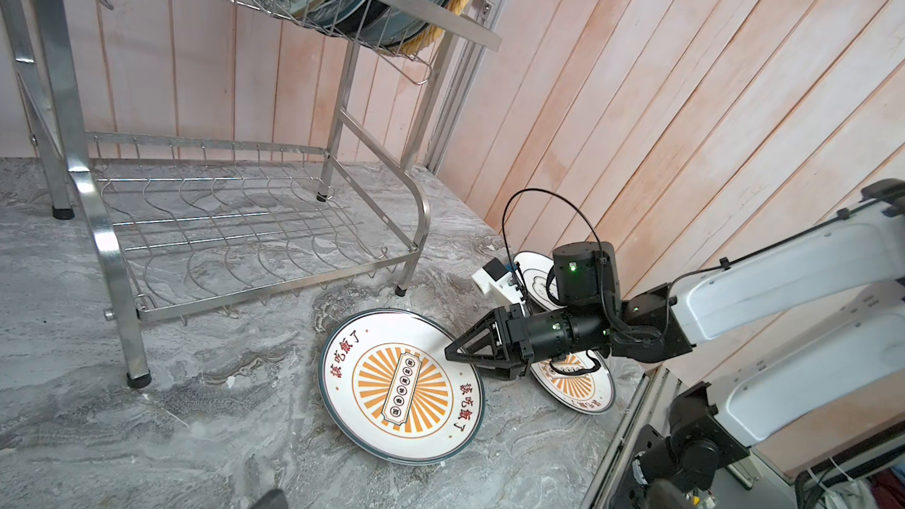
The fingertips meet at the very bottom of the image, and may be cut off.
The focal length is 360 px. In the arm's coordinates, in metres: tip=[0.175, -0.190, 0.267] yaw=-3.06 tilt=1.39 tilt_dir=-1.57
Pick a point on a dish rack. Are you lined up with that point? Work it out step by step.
Dish rack: pixel (104, 234)
Going straight down, the gripper lands: below the image
Error right in the image ≈ -0.214 m
Error up in the image ≈ 0.180 m
Image right, in the arm's axes = (cos(yaw), sin(yaw)) = (cos(-3.06), sin(-3.06)) = (-0.997, -0.082)
Image up, in the arm's axes = (-sin(yaw), cos(yaw)) = (0.082, -0.997)
Move = error right * image right + error up * image up = -0.214 * (-0.997, -0.082) + 0.180 * (0.082, -0.997) = (0.228, -0.162) m
Target = tip + move = (0.175, -0.190) + (0.228, -0.162) = (0.403, -0.352) m
Length of the move = sqrt(0.228^2 + (-0.162)^2) = 0.280 m
Lined up (within 0.02 m)? 0.280 >= 0.02, so no
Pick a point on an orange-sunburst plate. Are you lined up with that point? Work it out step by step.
Orange-sunburst plate: pixel (399, 392)
Going straight down, the gripper lands: below the image
Error right in the image ≈ 0.029 m
Error up in the image ≈ 0.229 m
Image right, in the arm's axes = (cos(yaw), sin(yaw)) = (cos(-3.06), sin(-3.06)) = (-0.997, -0.082)
Image up, in the arm's axes = (-sin(yaw), cos(yaw)) = (0.082, -0.997)
Move = error right * image right + error up * image up = 0.029 * (-0.997, -0.082) + 0.229 * (0.082, -0.997) = (-0.010, -0.231) m
Target = tip + move = (0.175, -0.190) + (-0.010, -0.231) = (0.165, -0.421) m
Length of the move = sqrt((-0.010)^2 + (-0.231)^2) = 0.231 m
Lined up (within 0.02 m)? 0.231 >= 0.02, so no
